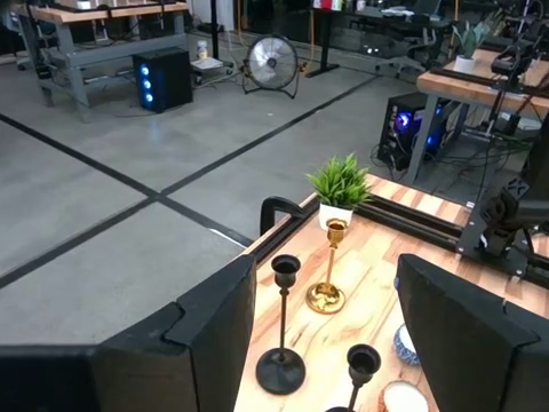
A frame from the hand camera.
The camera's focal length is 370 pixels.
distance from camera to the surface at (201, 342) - 0.06 metres.
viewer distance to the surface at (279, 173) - 2.89 metres.
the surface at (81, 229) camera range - 2.22 metres.
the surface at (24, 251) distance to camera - 2.05 metres.
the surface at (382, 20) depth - 4.63 metres.
